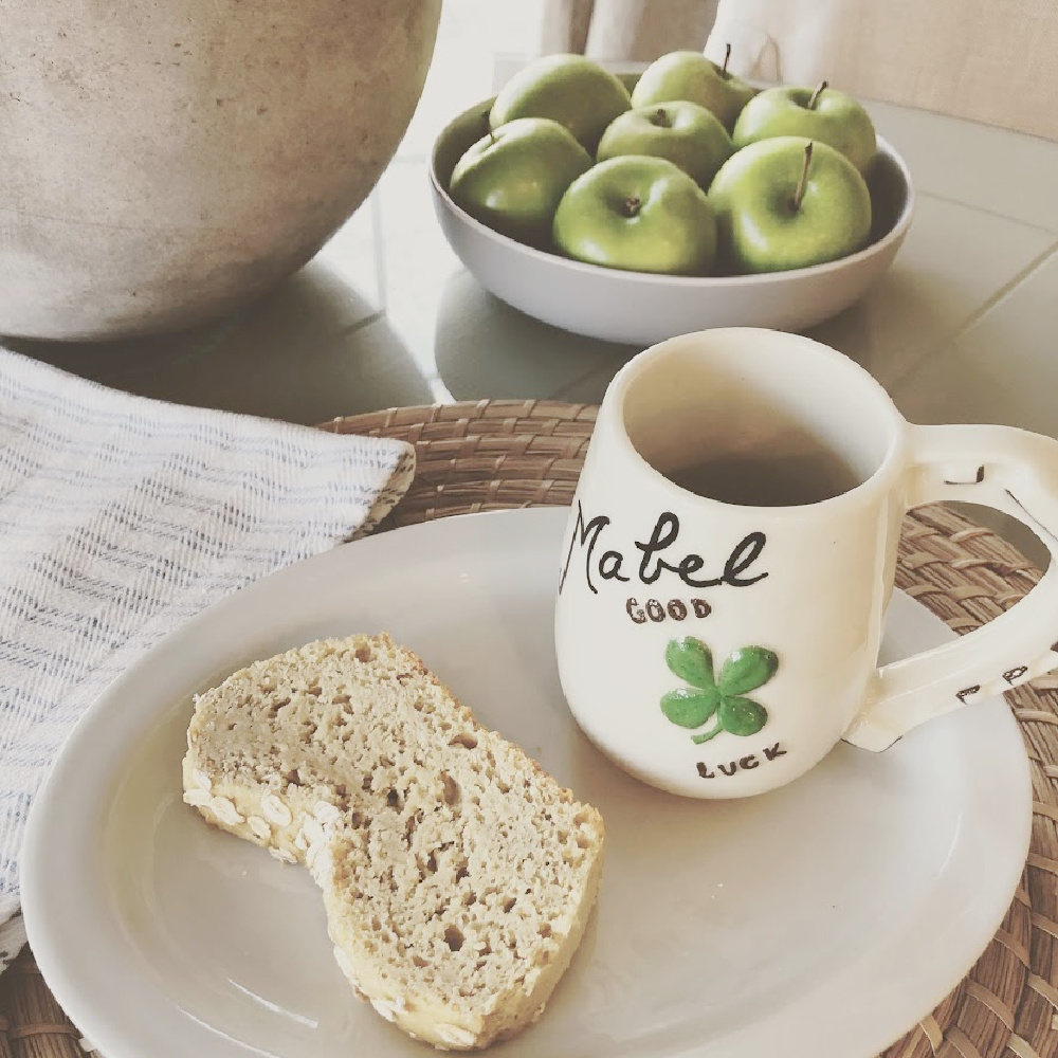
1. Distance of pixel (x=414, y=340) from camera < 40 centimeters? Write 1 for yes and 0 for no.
0
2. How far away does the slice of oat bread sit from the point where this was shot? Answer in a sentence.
The slice of oat bread sits about 47.1 centimeters away.
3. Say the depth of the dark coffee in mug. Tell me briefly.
Looks like 48.7 centimeters.
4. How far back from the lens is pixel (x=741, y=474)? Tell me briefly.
About 48.9 centimeters.
